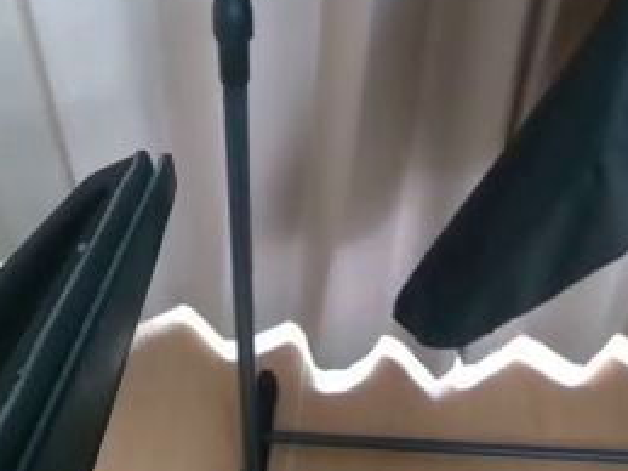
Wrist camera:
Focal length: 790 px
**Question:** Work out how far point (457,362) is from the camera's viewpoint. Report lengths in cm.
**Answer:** 144.2 centimetres

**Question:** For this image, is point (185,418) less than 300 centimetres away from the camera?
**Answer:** yes

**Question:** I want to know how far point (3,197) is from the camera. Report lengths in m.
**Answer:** 1.369 metres

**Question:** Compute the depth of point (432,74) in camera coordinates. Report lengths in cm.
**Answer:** 107.7 centimetres

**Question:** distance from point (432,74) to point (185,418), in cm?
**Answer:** 73.8 centimetres

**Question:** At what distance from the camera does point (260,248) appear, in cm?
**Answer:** 134.6 centimetres

